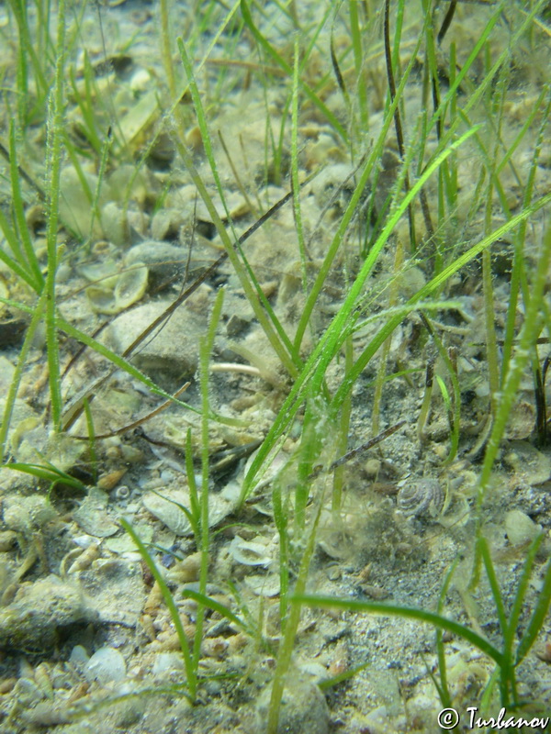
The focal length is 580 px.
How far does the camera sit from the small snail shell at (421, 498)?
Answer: 12.4 centimeters
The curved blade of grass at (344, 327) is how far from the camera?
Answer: 11.3 centimeters
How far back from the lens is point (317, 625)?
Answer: 11.4 centimeters
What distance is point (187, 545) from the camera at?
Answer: 12.7 centimeters
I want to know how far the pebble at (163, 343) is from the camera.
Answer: 15.1 centimeters
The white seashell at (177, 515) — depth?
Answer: 12.8 centimeters
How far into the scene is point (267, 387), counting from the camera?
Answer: 15.0 centimeters
